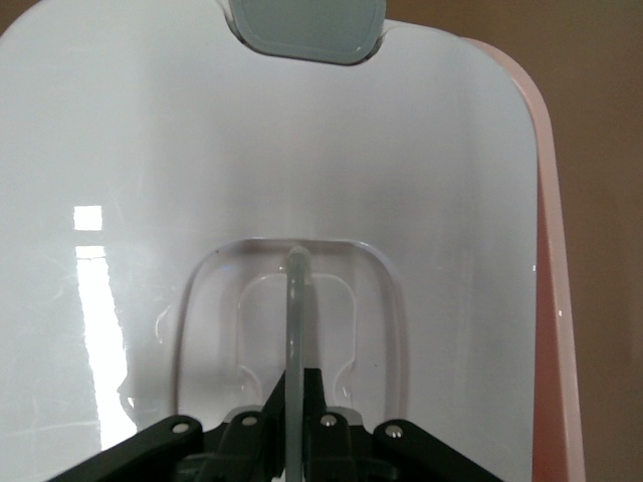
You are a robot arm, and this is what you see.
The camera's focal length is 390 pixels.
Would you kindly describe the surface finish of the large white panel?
Smooth and glossy
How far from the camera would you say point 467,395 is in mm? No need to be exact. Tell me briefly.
Maybe 220 millimeters.
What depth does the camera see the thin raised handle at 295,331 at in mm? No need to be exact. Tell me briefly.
163 millimeters or so.
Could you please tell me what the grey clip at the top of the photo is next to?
The edge of the white lid
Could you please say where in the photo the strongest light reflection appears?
The strongest reflection is a bright streak toward the lower left.
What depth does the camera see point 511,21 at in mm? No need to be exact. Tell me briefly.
Point 511,21 sits about 404 millimeters away.
